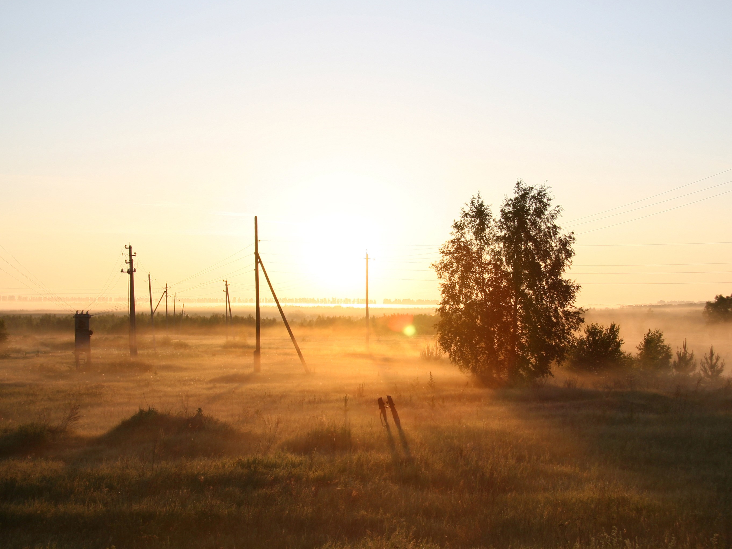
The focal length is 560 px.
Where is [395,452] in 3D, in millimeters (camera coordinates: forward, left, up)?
(12794, -668, -4068)

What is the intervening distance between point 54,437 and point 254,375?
67.4 ft

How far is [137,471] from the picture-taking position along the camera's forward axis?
1076 centimetres

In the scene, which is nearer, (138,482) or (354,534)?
(354,534)

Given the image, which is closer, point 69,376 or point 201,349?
point 69,376

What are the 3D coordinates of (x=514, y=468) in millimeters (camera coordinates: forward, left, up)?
(11471, -3061, -3992)

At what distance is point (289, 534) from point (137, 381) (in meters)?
26.5

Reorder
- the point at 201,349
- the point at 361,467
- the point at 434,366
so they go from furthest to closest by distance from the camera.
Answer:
the point at 201,349 > the point at 434,366 > the point at 361,467

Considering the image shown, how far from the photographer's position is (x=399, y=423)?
1403 cm

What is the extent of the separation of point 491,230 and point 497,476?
23018mm

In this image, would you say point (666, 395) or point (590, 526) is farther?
point (666, 395)

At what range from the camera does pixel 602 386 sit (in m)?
27.3

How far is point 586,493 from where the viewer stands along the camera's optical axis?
9.62 m

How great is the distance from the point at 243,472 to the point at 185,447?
3.32 meters

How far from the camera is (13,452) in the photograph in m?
13.6

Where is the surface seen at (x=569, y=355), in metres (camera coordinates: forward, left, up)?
(36.46, -13.33, -5.34)

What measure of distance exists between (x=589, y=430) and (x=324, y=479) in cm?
894

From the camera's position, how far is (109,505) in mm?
9053

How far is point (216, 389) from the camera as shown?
27.6 meters

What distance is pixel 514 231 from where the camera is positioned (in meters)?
31.5

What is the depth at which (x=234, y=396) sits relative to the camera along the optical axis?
24718 mm

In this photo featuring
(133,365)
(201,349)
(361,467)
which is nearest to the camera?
(361,467)

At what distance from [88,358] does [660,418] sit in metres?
36.4
